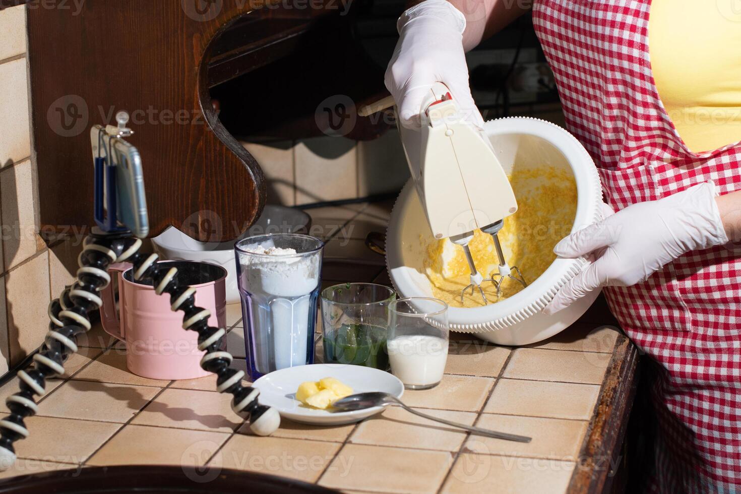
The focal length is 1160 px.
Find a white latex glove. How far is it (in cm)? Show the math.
Pixel: (639, 242)
Edges: (543, 310), (717, 205)
Size in pixels = √((717 - 543)² + (310 - 205)²) = 203 px
Real size ≈ 21.6 cm
Depth = focal length × real size / size in pixels = 1160 × 21.6 / 203 = 123.4 cm
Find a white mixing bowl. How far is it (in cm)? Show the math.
Pixel: (542, 290)
Edges: (450, 328), (566, 132)
Size in pixels = √((566 - 450)² + (328 - 132)²) = 228 px
Real size ≈ 25.5 cm
Depth = focal length × real size / size in pixels = 1160 × 25.5 / 228 = 129.7 cm
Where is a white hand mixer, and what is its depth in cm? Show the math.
Pixel: (458, 180)
Edges: (424, 100), (501, 291)
Size in pixels = √((501 - 424)² + (291 - 100)²) = 206 px
Real size ≈ 20.8 cm
Depth = focal length × real size / size in pixels = 1160 × 20.8 / 206 = 117.1 cm
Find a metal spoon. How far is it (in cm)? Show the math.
Pixel: (394, 400)
Edges: (336, 400), (531, 439)
Size in pixels = √((531 - 336)² + (439 - 400)²) = 199 px
Real size ≈ 19.1 cm
Depth = focal length × real size / size in pixels = 1160 × 19.1 / 199 = 111.3 cm
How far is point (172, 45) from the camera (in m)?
1.205
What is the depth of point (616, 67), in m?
1.269
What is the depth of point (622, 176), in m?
1.311
